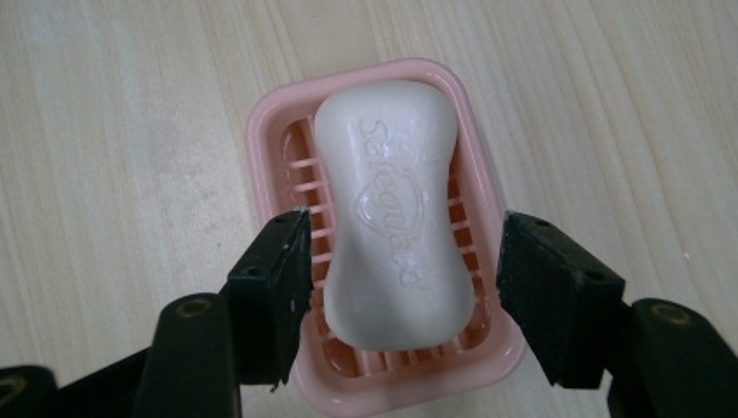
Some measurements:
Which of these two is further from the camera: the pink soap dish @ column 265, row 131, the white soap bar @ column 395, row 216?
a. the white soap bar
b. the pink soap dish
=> b.
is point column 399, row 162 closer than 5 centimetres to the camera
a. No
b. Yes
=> a.
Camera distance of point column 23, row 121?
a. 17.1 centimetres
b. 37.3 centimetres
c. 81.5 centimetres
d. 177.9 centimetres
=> a.
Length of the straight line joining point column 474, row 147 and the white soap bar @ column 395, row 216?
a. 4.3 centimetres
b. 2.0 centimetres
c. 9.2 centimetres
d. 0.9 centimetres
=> a.
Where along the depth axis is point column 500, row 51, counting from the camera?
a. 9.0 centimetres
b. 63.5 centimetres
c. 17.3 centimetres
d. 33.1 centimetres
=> c.
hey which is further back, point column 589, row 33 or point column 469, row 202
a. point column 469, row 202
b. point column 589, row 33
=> b.
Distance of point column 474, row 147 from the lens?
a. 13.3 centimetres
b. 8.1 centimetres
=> a.
